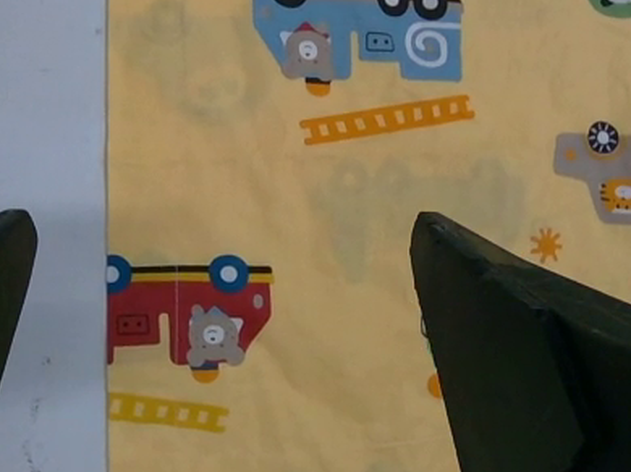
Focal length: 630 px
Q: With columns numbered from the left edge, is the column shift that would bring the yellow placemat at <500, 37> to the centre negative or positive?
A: negative
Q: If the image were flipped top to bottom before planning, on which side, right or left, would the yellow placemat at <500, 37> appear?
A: right
